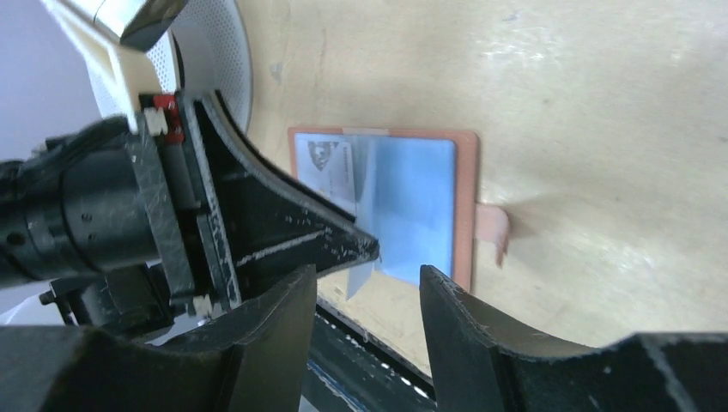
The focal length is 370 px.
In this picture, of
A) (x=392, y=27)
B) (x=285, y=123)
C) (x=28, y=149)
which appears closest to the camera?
(x=392, y=27)

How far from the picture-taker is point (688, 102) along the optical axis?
14.6cm

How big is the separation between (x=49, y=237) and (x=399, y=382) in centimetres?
24.3

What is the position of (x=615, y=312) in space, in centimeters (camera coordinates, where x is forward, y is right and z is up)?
(18.2, 12.1, -5.0)

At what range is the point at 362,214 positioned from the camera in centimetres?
26.7

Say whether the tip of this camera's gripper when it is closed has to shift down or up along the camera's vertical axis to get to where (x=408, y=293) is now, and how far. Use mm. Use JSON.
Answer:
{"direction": "down", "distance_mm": 32}

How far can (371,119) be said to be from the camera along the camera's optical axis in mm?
249

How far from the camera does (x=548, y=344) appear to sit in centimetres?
6.9

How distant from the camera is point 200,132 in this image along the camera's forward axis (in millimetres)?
152

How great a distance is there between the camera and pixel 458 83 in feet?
0.673

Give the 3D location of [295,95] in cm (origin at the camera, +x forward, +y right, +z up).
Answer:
(29.1, -5.9, 9.0)

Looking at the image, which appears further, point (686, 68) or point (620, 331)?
point (620, 331)

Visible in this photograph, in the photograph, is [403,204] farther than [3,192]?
Yes

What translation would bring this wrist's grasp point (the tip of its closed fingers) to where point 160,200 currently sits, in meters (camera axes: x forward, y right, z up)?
(0.000, -0.083, 0.030)

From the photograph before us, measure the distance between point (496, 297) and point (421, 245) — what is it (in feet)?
0.180

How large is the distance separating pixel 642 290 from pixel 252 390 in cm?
18.1

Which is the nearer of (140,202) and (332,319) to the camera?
(140,202)

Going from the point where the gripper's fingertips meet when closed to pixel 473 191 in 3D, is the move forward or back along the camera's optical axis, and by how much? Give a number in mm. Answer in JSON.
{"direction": "forward", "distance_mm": 66}

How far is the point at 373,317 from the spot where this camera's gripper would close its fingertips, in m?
0.160

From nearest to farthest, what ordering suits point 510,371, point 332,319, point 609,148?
point 510,371, point 609,148, point 332,319

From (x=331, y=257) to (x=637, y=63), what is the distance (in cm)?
16.4

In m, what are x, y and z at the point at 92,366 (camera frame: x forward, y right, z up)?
(0.035, -0.026, -0.015)

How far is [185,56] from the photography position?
0.352m

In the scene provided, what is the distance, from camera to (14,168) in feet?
0.490

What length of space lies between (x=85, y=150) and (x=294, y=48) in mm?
174

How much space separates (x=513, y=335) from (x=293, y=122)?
0.856 feet

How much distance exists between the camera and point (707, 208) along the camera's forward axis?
5.92 inches
